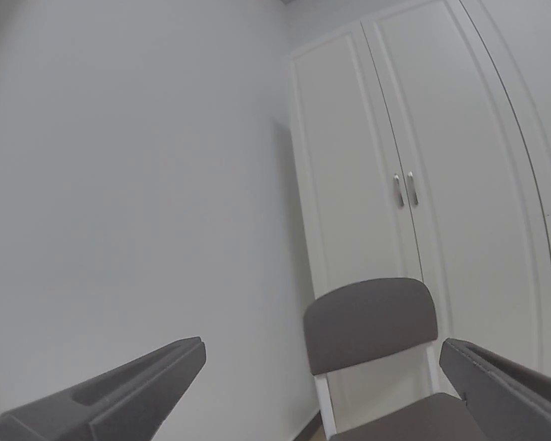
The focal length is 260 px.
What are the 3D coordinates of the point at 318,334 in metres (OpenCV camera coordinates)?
(0.097, 0.272, 0.584)

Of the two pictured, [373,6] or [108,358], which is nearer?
[108,358]

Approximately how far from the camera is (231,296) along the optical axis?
91.0cm

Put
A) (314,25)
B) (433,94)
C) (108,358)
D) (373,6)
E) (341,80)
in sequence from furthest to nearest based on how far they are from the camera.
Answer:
(314,25), (373,6), (341,80), (433,94), (108,358)

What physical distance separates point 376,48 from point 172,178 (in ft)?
2.846

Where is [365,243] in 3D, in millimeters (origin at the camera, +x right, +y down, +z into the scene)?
(300, 78, 832)

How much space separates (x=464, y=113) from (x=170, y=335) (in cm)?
110.7

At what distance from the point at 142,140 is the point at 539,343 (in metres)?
1.350

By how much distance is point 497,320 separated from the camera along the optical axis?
22.20 inches

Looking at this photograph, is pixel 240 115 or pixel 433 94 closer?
pixel 433 94

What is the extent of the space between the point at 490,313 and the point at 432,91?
737 mm

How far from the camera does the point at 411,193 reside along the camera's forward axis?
741 millimetres

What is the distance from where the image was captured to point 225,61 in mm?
1117

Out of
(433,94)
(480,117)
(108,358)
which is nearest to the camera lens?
(108,358)

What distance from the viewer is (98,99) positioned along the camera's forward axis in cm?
63.9

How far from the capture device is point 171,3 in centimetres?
88.1

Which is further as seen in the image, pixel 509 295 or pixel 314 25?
pixel 314 25

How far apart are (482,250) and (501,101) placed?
475 millimetres

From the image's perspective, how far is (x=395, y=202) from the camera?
2.542 ft

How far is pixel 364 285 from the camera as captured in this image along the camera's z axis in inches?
25.17

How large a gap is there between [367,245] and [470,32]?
33.21 inches

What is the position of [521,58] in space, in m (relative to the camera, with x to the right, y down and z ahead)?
(0.763, -0.527, 0.506)

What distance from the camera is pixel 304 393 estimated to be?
1.086 m
